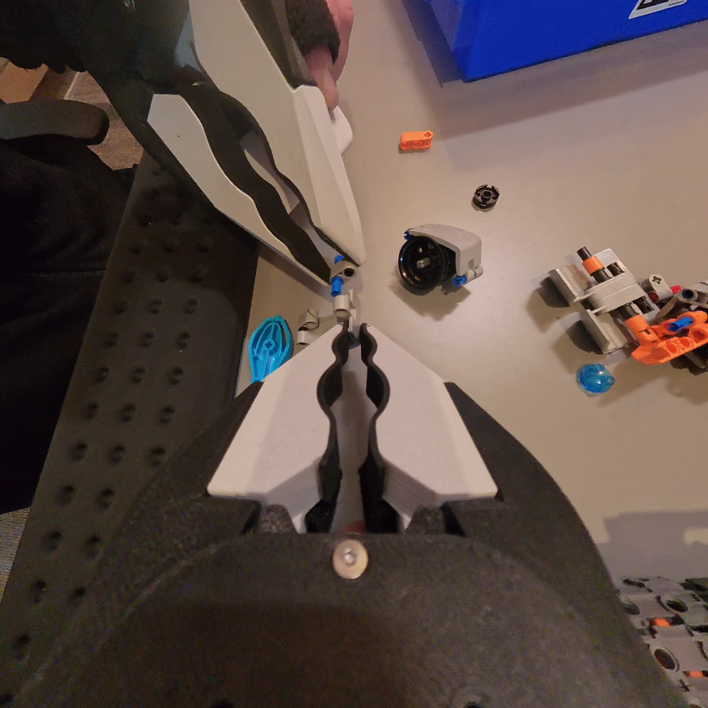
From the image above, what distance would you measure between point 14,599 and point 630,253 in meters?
0.382

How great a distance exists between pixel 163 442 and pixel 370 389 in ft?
0.400

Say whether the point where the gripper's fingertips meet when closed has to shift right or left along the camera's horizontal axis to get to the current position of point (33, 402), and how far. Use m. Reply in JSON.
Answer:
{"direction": "left", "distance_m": 0.225}

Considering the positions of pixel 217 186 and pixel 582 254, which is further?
pixel 582 254

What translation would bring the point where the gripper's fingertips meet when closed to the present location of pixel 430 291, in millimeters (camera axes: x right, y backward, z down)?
(49, -37, -25)

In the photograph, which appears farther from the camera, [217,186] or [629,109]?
[629,109]

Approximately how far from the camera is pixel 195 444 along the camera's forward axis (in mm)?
73

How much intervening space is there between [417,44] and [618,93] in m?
0.163

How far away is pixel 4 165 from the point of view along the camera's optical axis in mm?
223

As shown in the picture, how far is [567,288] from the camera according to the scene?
0.157 metres

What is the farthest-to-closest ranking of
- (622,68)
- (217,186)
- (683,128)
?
1. (622,68)
2. (683,128)
3. (217,186)

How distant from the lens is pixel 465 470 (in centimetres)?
6.8

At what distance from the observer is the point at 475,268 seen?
0.558ft

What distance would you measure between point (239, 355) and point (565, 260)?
21.3 cm

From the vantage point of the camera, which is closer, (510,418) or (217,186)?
(217,186)

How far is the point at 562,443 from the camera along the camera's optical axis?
15.7cm

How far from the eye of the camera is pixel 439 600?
0.148 ft

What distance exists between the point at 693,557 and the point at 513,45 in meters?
0.332

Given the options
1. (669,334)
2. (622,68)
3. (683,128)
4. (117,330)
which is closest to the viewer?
(669,334)

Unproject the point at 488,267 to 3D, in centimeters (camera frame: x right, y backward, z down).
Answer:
(8.6, -19.0, -5.5)

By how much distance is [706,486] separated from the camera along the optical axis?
0.145m

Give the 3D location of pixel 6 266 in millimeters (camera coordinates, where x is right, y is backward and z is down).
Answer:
(-245, -209, -62)

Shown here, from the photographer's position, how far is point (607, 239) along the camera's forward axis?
0.614 feet

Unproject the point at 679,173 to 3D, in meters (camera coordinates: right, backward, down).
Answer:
(0.213, -0.194, -0.118)

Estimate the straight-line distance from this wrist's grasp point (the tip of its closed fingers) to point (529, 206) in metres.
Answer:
0.152

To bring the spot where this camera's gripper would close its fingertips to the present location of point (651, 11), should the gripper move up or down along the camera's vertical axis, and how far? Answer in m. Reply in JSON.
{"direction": "up", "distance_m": 0.233}

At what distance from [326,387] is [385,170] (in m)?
0.195
